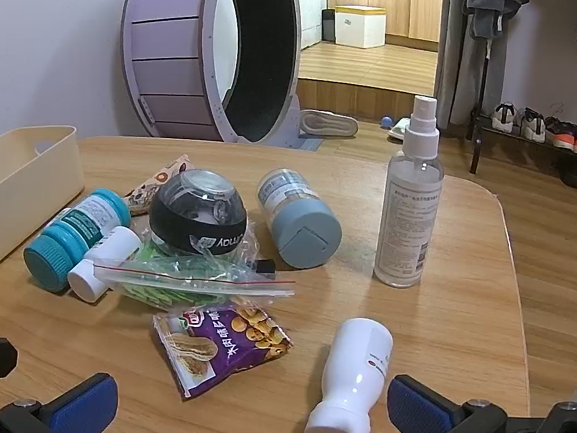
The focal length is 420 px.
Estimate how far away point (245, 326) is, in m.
0.264
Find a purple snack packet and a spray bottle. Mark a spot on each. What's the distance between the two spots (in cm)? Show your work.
Purple snack packet: at (213, 341), depth ≈ 24.8 cm
Spray bottle: at (413, 173), depth ≈ 24.5 cm
Gap in the image plane ≈ 16.2 cm
Depth gap = 24.8 - 24.5 = 0.3 cm
Total distance = √(gap in the image plane² + depth gap²) = √(16.2² + 0.3²) = 16.2 cm
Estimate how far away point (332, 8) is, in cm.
273.2
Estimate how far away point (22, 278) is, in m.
0.329
